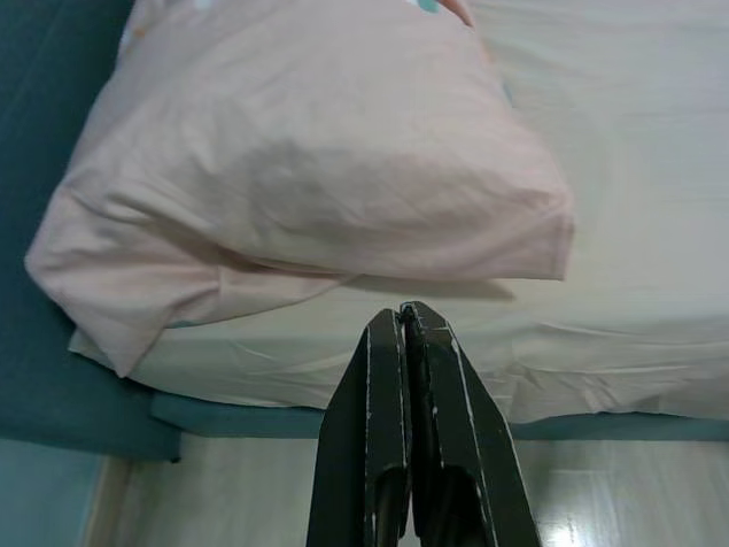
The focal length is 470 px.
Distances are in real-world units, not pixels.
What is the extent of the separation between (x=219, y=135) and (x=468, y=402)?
284 mm

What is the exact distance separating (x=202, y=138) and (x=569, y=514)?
720mm

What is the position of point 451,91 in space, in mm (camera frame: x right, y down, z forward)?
(61, -130, 326)

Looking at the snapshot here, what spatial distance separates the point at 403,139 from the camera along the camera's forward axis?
11.72 inches

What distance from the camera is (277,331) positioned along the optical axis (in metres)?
0.40

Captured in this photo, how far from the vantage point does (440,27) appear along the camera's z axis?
382mm

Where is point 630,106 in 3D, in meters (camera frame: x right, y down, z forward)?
(0.263, -0.166, 0.451)

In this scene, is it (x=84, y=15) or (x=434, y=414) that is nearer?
(x=434, y=414)

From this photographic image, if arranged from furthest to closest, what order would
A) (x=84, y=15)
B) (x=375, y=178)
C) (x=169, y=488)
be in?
(x=169, y=488)
(x=84, y=15)
(x=375, y=178)

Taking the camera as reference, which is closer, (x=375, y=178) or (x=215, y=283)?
(x=375, y=178)

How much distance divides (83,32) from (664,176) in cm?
59.0

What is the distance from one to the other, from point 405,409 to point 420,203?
0.808 ft

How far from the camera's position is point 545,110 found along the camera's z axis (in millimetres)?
458

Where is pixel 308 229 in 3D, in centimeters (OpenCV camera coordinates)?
(-4.1, -3.2, 33.2)

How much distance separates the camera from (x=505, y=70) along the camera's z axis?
49.0cm

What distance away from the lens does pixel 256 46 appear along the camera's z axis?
34.9 cm

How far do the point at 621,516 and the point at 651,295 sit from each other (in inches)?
19.46

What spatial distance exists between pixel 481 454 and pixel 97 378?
53.3cm

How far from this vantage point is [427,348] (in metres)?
0.08

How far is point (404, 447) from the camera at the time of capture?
6.8 cm

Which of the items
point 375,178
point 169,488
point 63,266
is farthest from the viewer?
point 169,488

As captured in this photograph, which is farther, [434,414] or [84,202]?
[84,202]

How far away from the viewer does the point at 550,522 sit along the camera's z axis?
680mm
